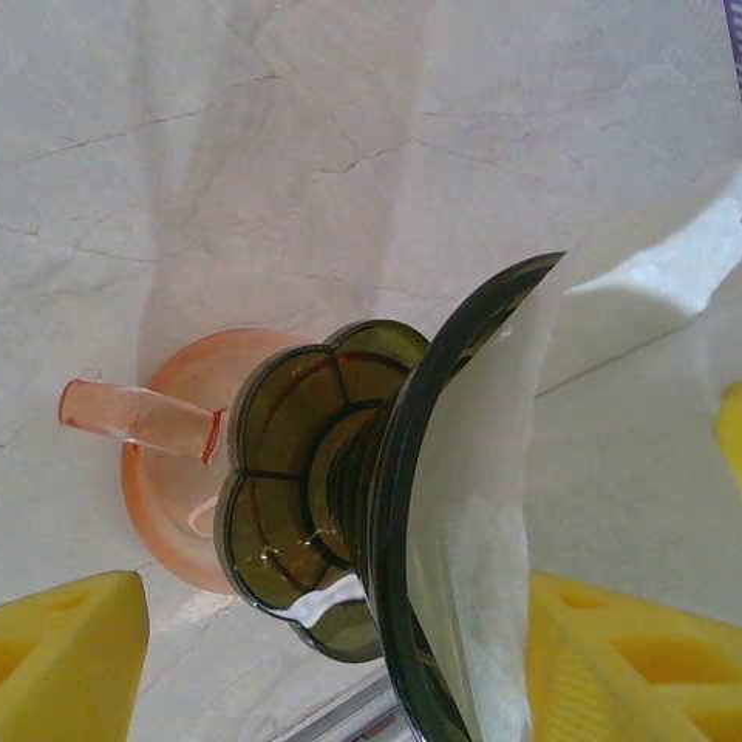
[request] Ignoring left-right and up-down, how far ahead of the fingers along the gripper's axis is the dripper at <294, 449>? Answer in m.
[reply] Around 0.070 meters
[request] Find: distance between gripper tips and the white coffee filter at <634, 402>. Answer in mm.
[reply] Around 91 millimeters
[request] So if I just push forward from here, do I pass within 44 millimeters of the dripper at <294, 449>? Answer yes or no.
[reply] Yes
